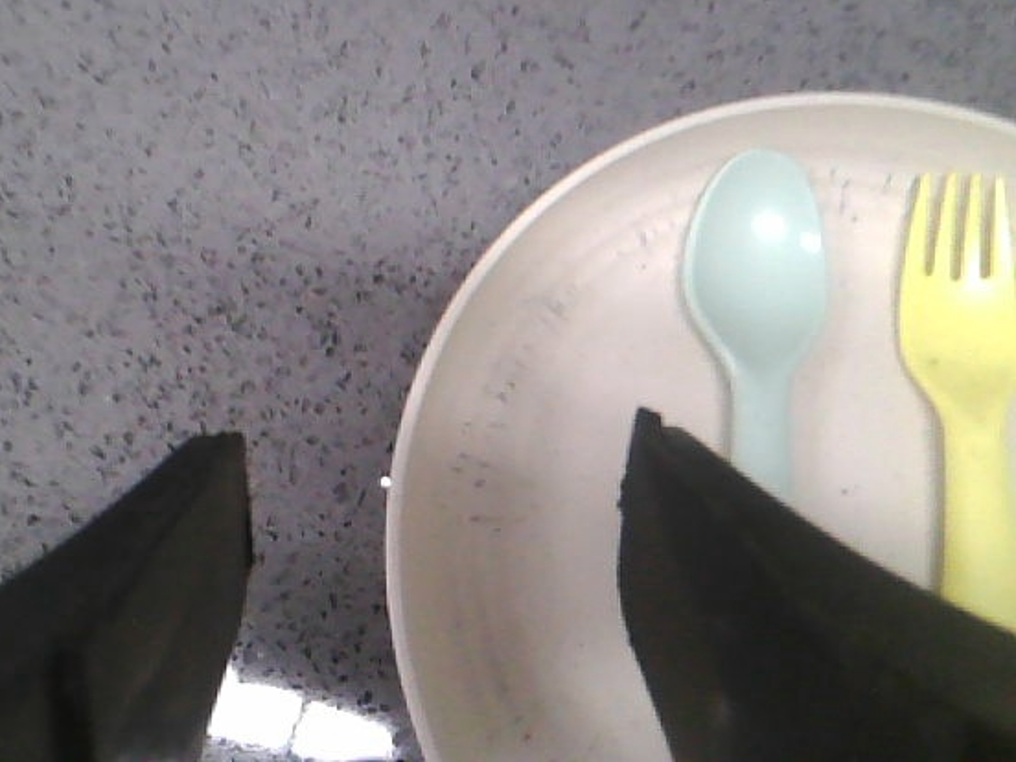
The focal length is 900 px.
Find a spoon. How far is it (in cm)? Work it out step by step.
Pixel: (755, 269)
Opposite edges: (696, 323), (821, 323)
Apparent size = 821 - 696 = 125 px
Actual size ≈ 2.8 cm
Distance from the camera = focal length × actual size / apparent size = 900 × 2.8 / 125 = 20.2 cm
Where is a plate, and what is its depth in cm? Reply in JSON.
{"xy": [564, 334], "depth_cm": 21.6}
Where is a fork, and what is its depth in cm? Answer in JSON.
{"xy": [956, 302], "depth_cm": 21.1}
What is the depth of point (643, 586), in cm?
10.6
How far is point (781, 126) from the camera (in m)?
0.212
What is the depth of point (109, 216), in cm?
23.1
